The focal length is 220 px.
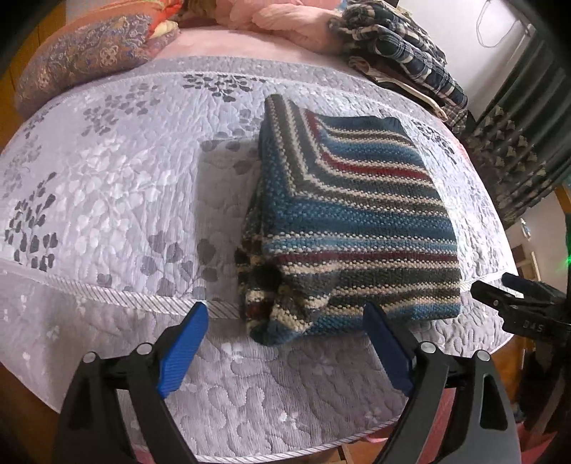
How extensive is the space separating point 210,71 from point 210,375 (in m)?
0.562

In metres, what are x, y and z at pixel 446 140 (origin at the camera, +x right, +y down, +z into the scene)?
(0.517, -0.326, 0.501)

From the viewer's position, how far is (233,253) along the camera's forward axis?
0.215 m

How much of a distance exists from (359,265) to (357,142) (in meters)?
0.143

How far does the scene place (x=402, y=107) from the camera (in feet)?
1.633

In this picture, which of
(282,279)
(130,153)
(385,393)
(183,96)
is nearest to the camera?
(282,279)

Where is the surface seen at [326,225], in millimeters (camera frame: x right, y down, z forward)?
(33, -14, 170)

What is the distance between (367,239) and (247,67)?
1.689 ft

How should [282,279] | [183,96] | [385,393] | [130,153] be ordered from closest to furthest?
[282,279], [385,393], [130,153], [183,96]

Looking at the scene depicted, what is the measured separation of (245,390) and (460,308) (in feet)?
1.026

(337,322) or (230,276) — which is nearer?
(337,322)

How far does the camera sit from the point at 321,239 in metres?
0.164

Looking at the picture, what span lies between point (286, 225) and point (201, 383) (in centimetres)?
15.6

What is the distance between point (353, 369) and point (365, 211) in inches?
6.18

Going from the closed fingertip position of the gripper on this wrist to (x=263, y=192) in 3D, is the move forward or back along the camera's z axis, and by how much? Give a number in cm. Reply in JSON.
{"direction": "forward", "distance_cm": 3.5}

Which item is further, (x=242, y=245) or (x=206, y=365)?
(x=242, y=245)

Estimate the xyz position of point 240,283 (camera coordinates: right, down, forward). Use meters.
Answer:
(-0.042, 0.039, 0.201)

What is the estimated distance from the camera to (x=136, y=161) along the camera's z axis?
0.759ft

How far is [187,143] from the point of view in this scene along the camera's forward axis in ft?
0.849

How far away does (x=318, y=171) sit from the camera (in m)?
0.184

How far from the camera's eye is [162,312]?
0.575 feet

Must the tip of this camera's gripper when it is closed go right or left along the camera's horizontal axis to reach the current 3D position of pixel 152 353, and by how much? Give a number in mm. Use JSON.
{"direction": "left", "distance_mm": 53}

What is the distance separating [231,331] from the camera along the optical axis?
0.606 ft

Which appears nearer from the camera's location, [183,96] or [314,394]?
[314,394]

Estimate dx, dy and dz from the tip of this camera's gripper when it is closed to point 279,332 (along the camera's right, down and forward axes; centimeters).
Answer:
(-0.3, 2.6, 1.0)

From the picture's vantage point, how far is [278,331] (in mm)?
140

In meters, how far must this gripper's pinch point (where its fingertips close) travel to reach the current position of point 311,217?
0.066
